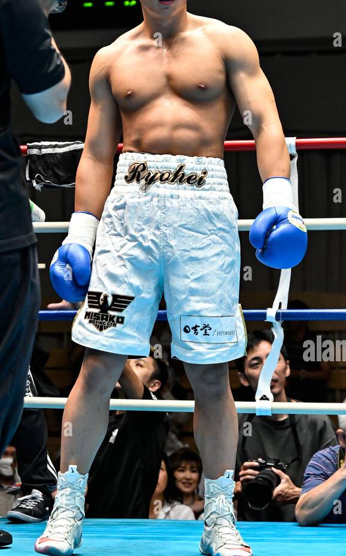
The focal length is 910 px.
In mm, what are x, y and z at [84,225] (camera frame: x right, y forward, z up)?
(-179, 1844, 106)

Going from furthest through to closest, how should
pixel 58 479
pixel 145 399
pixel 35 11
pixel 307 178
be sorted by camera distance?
pixel 307 178 > pixel 145 399 > pixel 58 479 > pixel 35 11

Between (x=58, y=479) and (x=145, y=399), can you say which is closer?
(x=58, y=479)

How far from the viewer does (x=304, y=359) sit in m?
4.22

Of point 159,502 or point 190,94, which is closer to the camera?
point 190,94

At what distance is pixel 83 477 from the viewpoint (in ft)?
5.60

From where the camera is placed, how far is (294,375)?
4325 mm

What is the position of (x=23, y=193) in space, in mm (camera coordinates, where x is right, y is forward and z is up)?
(-201, 1217, 113)

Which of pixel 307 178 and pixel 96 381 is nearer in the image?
pixel 96 381

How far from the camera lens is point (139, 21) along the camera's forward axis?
479 centimetres

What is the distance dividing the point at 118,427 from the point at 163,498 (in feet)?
2.69

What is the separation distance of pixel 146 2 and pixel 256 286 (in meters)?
3.55

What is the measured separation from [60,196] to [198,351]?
373 centimetres

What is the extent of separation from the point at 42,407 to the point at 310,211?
135 inches

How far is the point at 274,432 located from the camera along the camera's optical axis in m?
2.56

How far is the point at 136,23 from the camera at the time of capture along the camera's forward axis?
4.83 metres

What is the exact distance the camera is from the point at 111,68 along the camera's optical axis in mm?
1821

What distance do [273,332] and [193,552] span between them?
0.53 m

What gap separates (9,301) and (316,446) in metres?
1.58

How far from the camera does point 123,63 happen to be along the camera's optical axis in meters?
1.80

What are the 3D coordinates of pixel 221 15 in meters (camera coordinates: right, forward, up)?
(0.26, 4.80, 1.40)

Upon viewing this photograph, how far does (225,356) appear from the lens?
1.70 meters

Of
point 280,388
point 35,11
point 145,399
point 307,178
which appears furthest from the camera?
point 307,178
